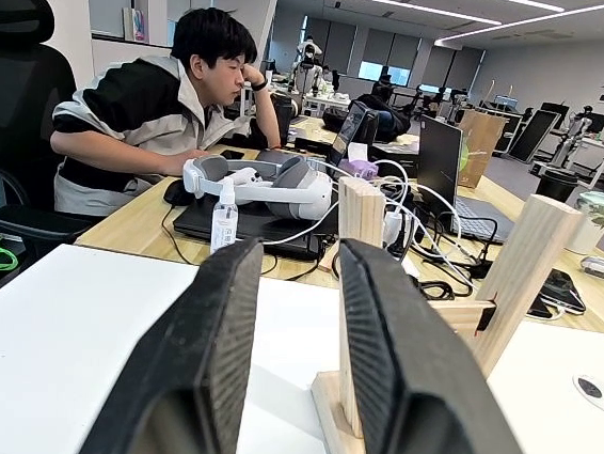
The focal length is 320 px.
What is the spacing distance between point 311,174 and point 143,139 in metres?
0.512

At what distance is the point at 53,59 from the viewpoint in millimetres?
987

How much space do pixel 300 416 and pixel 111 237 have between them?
426mm

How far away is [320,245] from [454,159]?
413mm

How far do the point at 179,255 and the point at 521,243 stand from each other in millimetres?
464

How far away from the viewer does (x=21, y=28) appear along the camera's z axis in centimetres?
86.7

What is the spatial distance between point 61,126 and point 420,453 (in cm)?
96.7

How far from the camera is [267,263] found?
1.807 ft

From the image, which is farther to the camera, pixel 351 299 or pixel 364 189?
pixel 364 189

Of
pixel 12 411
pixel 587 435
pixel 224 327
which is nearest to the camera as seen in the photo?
pixel 224 327

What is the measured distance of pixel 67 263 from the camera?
1.472 ft

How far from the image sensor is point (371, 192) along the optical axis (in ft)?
0.617

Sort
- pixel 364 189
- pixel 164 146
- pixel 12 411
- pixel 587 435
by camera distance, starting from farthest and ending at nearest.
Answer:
pixel 164 146, pixel 587 435, pixel 12 411, pixel 364 189

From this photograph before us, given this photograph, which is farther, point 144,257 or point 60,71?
point 60,71

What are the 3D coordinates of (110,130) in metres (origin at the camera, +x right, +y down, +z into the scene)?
(-0.471, -0.235, 0.807)

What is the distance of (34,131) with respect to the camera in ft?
2.943

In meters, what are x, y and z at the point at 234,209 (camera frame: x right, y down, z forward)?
(-0.105, -0.026, 0.498)

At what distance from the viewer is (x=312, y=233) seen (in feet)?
2.032

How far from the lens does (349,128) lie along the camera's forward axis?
3.668 ft

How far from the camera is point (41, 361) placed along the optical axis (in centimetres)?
31.2

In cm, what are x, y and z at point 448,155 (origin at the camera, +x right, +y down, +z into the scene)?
(36.5, -17.7, 81.0)

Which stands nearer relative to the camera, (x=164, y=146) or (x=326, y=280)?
(x=326, y=280)

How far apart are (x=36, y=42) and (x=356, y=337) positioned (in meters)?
1.268
